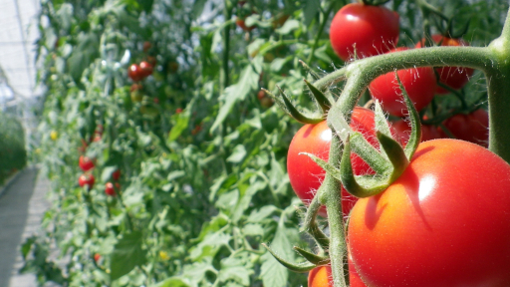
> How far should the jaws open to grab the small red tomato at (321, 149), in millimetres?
42 mm.
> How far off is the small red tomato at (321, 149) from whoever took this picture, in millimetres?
270 mm.
